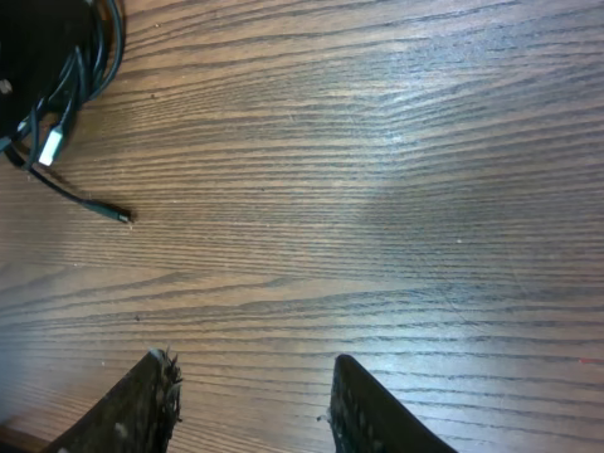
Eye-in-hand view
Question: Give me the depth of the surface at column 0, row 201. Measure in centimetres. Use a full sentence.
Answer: The depth of the surface at column 0, row 201 is 30 cm.

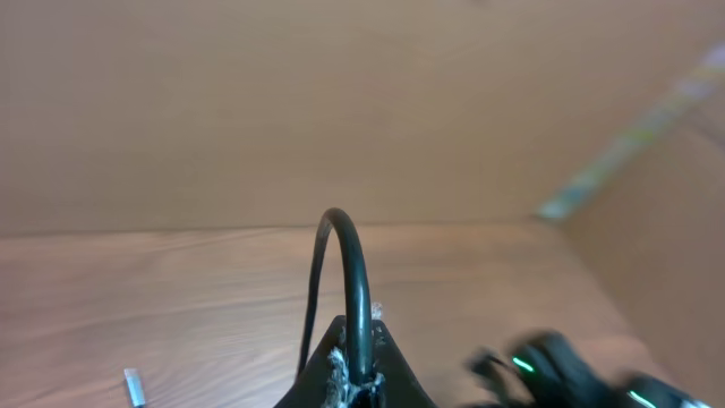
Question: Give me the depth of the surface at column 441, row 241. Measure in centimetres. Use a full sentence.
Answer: The depth of the surface at column 441, row 241 is 93 cm.

